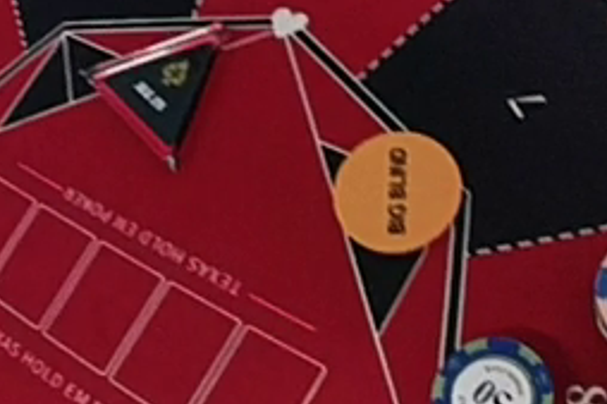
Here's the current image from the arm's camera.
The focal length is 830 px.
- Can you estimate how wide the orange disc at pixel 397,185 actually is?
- 4.7 cm
